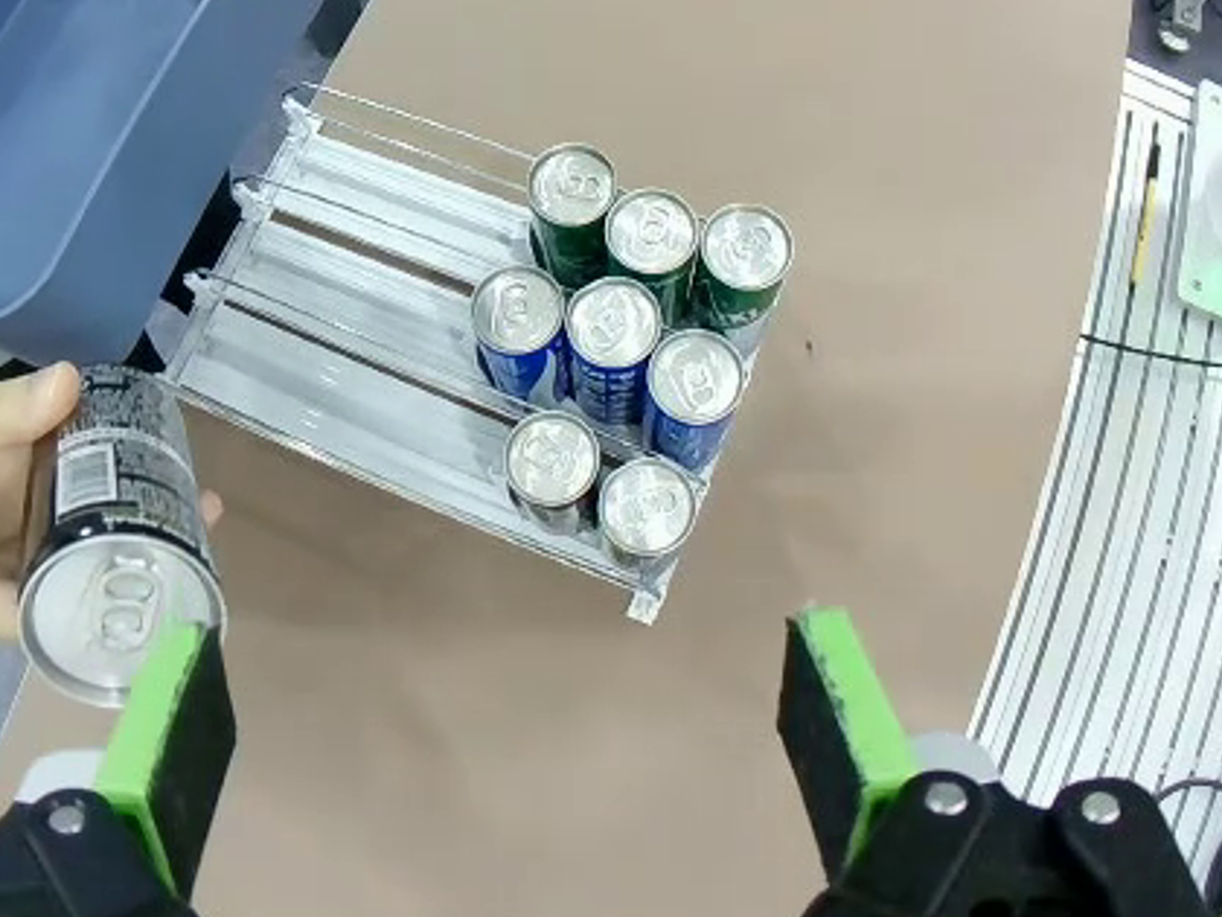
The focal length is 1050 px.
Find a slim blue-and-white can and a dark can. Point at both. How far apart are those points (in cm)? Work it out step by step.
Slim blue-and-white can: pixel (519, 301), depth ≈ 56.7 cm
Dark can: pixel (571, 179), depth ≈ 58.9 cm
Difference in the image plane ≈ 7.5 cm
Depth difference = 58.9 − 56.7 = 2.2 cm
Total distance = √(difference in the image plane² + depth difference²) = √(7.5² + 2.2²) = 7.8 cm
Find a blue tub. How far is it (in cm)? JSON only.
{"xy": [10, 158], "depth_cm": 54.5}
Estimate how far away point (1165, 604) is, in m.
0.720
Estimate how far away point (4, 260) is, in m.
0.523
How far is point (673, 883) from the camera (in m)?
0.580
